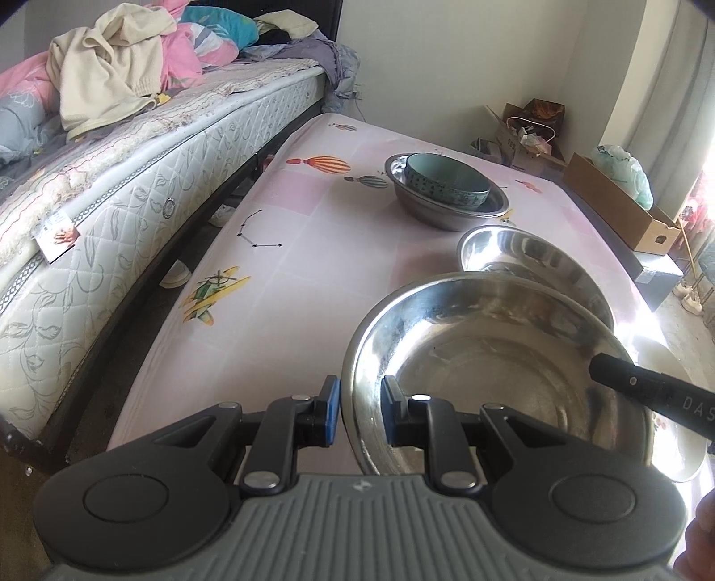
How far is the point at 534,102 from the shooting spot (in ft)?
4.752

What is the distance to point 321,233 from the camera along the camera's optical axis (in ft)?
1.156

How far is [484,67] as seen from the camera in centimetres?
144.0

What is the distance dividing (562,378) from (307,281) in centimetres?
22.4

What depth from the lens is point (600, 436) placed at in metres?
0.153

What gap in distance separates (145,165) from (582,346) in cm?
65.2

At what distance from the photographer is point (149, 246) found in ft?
1.795

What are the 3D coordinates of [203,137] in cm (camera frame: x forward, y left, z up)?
(61.9, 35.1, 37.4)

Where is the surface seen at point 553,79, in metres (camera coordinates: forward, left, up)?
(1.371, -1.127, 1.315)

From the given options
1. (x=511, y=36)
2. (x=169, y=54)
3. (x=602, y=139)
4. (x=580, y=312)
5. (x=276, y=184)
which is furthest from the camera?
(x=511, y=36)

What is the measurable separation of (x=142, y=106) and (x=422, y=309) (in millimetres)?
745

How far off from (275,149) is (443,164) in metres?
0.893

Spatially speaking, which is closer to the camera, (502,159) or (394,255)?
(394,255)

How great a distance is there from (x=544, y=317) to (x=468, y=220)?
0.201 metres

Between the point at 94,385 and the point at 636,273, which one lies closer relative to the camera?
the point at 94,385

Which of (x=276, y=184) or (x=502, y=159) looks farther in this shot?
(x=502, y=159)

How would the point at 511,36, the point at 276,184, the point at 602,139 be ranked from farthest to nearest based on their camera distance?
the point at 511,36 > the point at 602,139 > the point at 276,184

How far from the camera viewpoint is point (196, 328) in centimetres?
24.2

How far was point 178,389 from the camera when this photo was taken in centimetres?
20.6

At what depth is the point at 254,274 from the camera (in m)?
0.292

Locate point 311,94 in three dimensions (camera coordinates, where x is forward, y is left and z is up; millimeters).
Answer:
(1349, 233, 1000)

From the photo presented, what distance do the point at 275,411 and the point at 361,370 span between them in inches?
2.93

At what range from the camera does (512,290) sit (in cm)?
20.3
